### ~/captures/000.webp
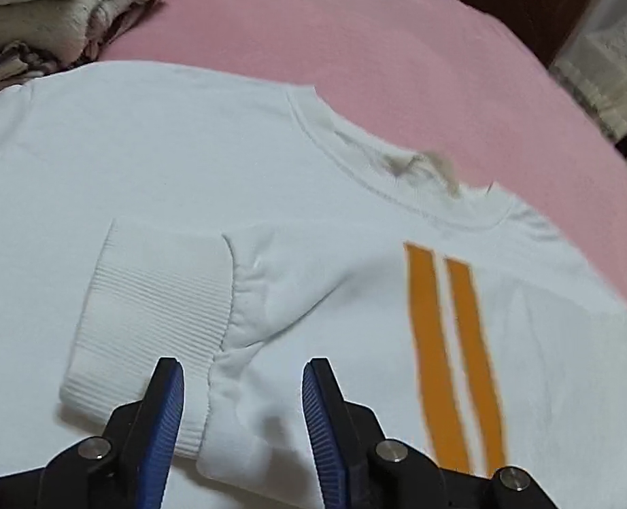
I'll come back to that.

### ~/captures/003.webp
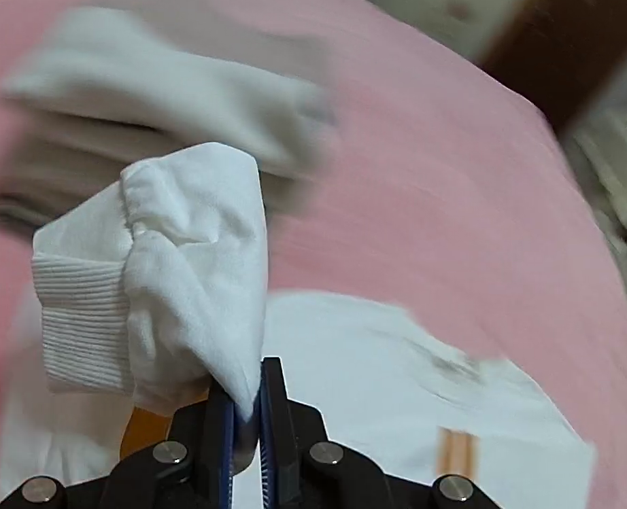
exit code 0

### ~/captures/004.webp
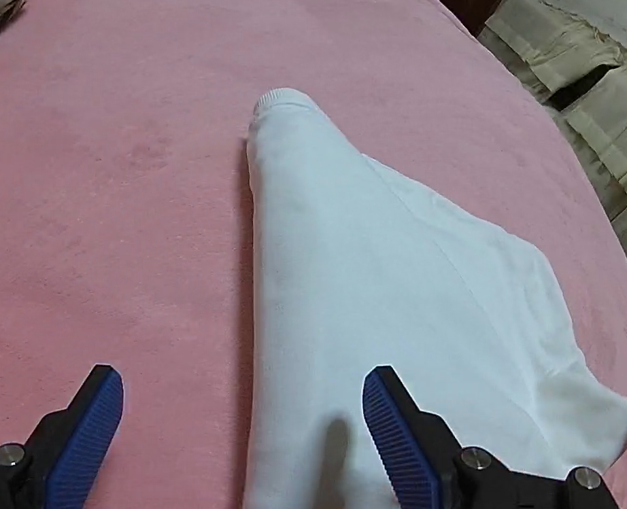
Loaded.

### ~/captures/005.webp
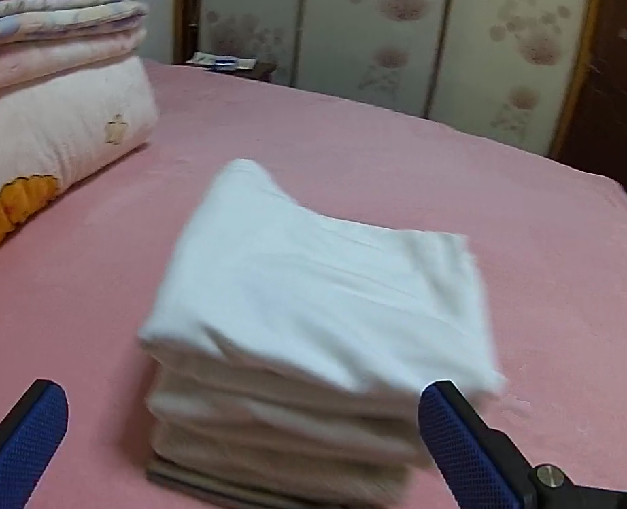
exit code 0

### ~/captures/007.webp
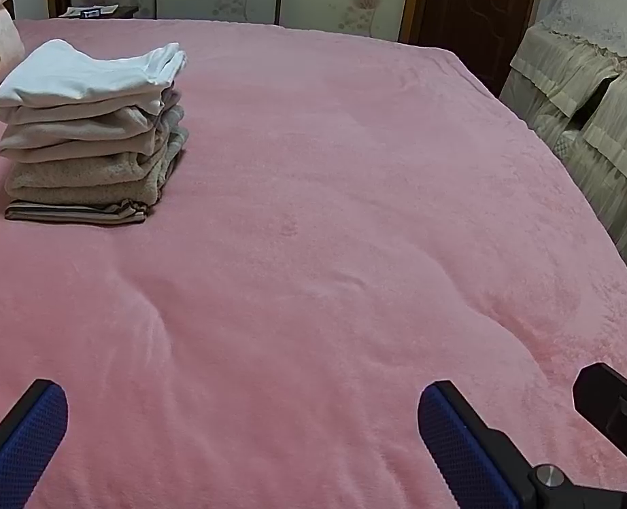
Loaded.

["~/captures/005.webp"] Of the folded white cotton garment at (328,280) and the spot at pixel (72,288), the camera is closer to the folded white cotton garment at (328,280).
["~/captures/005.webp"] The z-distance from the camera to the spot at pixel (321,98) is 140 cm.
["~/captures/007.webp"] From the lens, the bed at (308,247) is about 54 cm away.
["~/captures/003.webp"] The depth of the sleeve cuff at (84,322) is 12 cm.
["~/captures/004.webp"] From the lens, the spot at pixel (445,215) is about 31 cm away.
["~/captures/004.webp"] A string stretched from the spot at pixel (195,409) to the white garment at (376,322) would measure 8 cm.
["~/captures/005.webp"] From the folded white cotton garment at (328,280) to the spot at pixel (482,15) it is 192 cm.
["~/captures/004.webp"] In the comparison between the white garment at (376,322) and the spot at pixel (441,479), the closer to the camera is the spot at pixel (441,479).
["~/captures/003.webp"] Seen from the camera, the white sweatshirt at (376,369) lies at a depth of 34 cm.
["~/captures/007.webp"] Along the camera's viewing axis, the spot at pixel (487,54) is 270 cm out.
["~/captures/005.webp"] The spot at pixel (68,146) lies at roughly 59 cm from the camera.
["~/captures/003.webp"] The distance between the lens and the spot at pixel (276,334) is 31 cm.
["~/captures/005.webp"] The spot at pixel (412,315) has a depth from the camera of 30 cm.
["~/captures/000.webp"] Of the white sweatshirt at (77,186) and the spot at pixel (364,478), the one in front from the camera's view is the spot at pixel (364,478).
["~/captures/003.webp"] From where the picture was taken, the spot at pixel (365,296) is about 40 cm away.
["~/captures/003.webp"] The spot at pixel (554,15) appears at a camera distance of 206 cm.
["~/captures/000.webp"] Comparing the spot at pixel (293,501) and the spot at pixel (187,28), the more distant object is the spot at pixel (187,28).
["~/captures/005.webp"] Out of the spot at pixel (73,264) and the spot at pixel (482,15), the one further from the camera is the spot at pixel (482,15).
